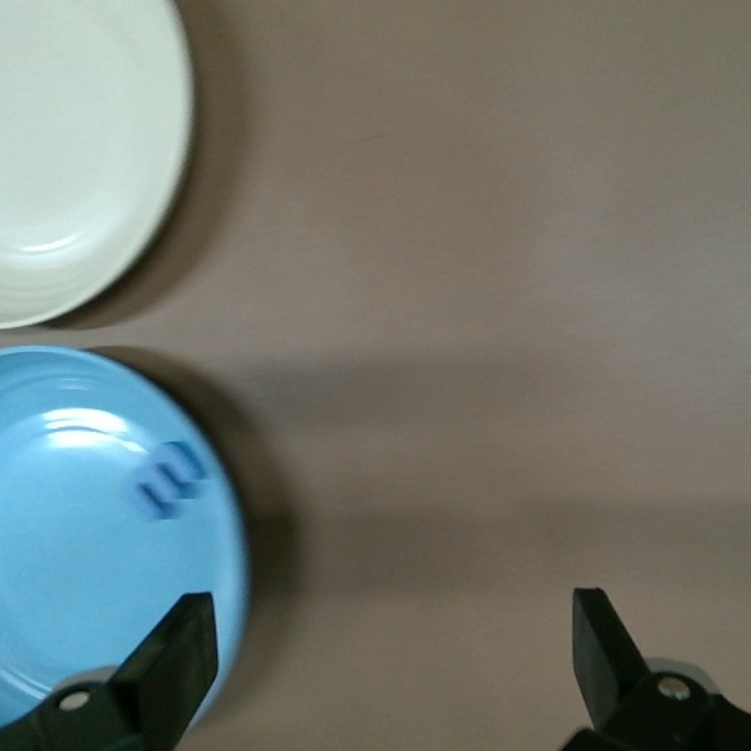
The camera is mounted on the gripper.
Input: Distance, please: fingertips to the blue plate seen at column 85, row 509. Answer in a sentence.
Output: The blue plate seen at column 85, row 509 is 20.0 centimetres away.
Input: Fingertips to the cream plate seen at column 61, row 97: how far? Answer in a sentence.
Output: Distance is 28.0 centimetres.
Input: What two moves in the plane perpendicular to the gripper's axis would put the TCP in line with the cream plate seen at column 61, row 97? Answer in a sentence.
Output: Move 16.4 centimetres left and 17.7 centimetres up.
